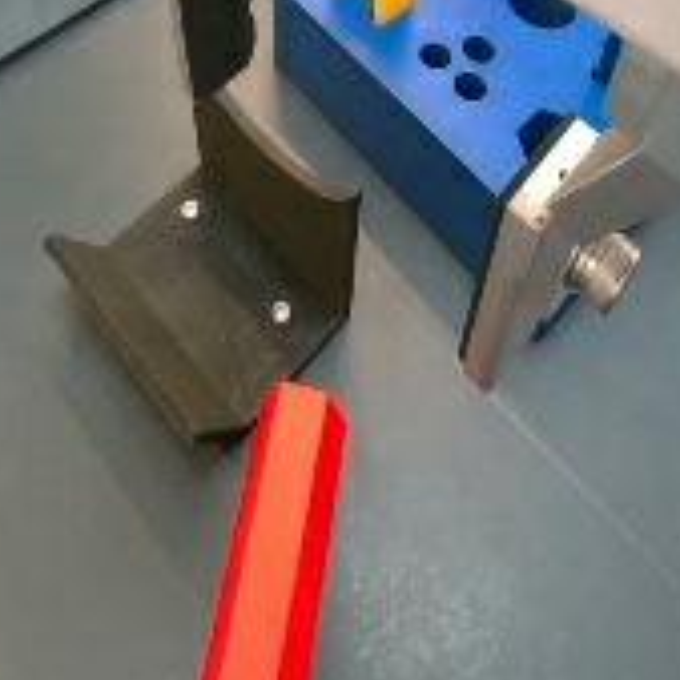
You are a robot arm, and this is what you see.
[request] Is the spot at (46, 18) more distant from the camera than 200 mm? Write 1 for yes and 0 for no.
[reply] 1
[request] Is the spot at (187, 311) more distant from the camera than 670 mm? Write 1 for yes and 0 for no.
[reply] 0
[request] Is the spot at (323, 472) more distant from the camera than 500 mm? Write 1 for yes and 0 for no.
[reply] 0
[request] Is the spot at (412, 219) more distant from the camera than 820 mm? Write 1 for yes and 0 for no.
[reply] 0
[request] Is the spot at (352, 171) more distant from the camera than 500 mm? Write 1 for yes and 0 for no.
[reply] 0
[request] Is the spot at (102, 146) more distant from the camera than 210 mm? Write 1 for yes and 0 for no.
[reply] 1
